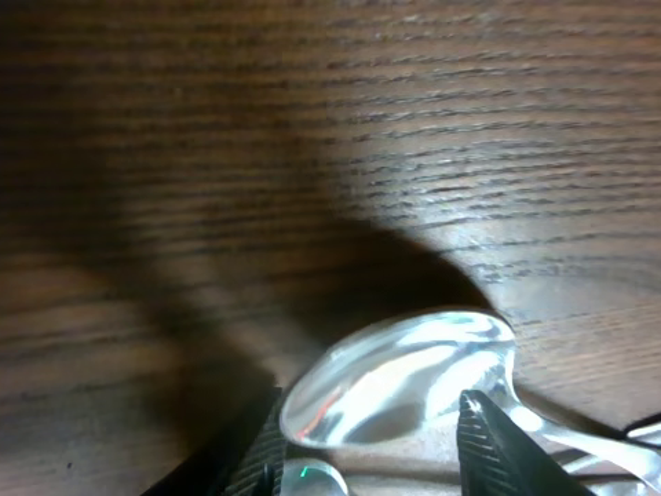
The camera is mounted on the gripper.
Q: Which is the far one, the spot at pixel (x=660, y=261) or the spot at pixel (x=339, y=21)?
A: Probably the spot at pixel (x=660, y=261).
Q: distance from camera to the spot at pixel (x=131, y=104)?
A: I'd say 6.4 cm.
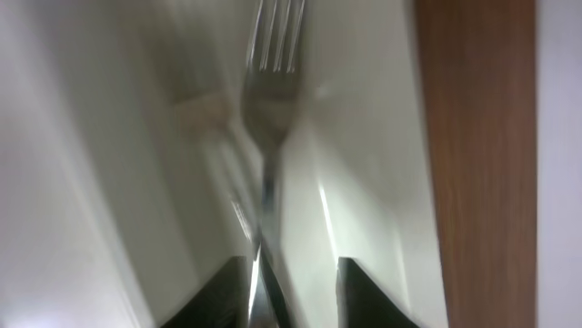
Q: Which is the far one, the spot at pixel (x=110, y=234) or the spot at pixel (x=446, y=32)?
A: Probably the spot at pixel (x=446, y=32).
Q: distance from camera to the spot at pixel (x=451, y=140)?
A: I'd say 19.4 cm.
